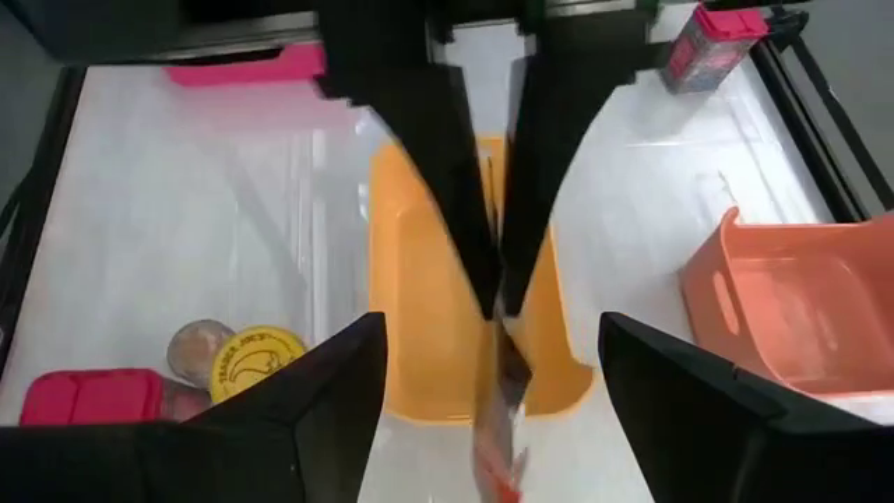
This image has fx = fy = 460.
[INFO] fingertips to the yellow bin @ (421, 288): 26.7 cm
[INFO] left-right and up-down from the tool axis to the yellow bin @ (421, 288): 3.9 cm left and 10.2 cm down
